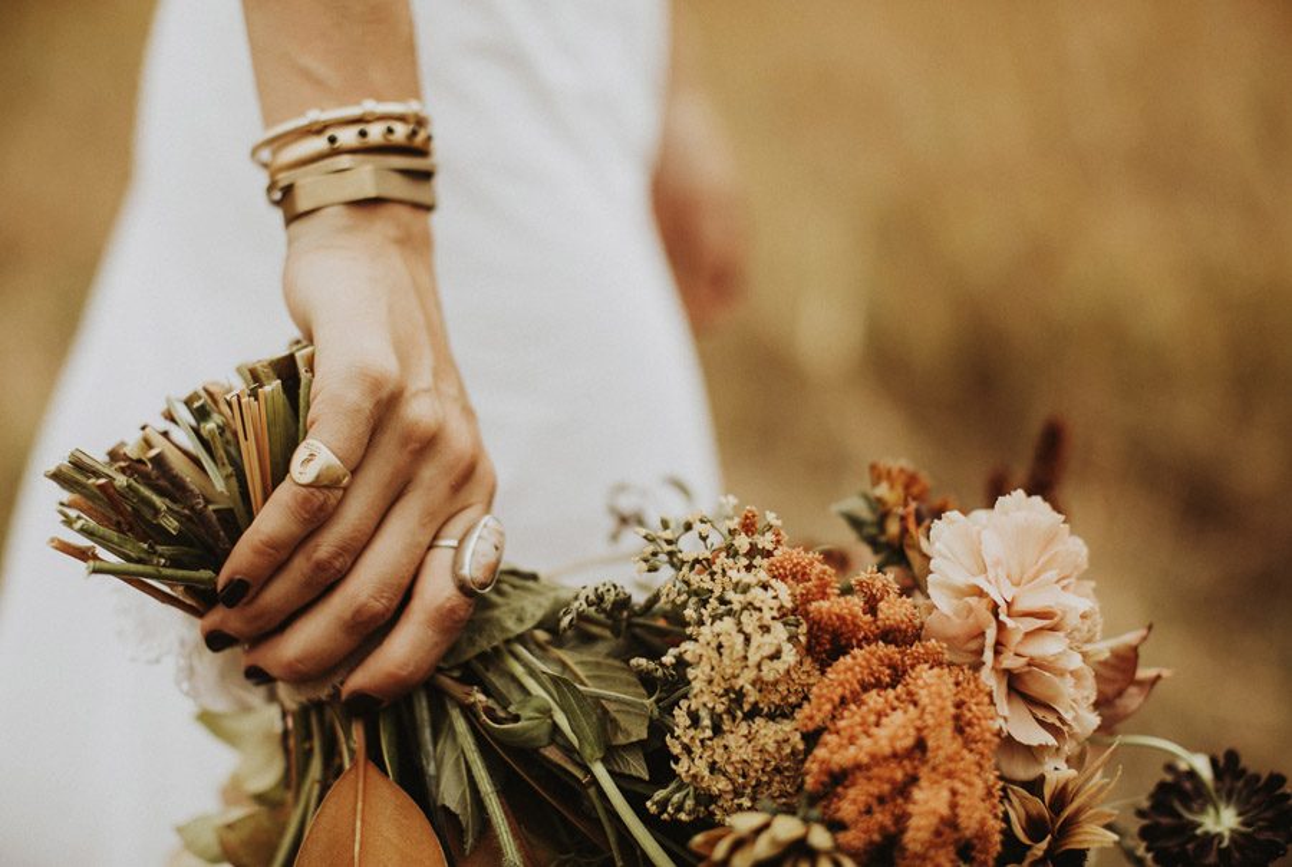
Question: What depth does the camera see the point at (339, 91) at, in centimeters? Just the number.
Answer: 51.1

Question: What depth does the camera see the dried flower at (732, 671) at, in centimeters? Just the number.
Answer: 41.7

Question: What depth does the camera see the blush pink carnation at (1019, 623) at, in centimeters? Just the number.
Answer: 42.4

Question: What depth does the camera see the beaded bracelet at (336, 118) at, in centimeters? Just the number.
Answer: 50.4

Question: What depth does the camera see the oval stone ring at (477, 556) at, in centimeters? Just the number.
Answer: 46.9

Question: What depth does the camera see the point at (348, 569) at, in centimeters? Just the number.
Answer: 46.4

